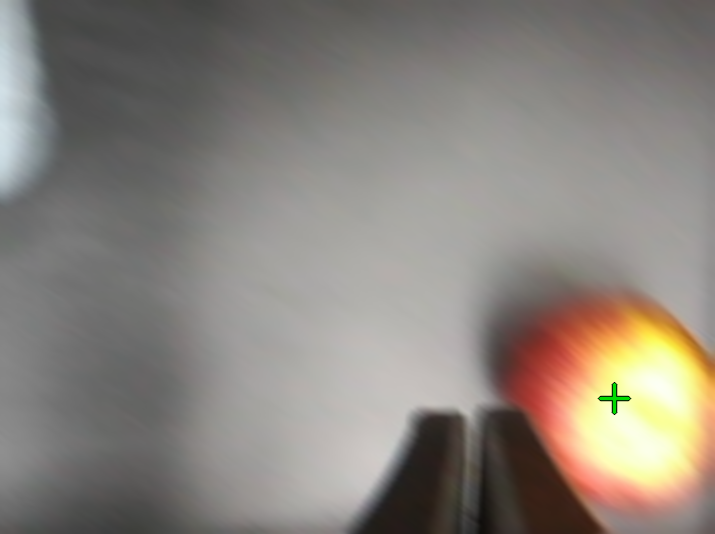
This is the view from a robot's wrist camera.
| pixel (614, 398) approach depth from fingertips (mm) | 174 |
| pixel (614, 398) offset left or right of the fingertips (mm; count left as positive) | -48 |
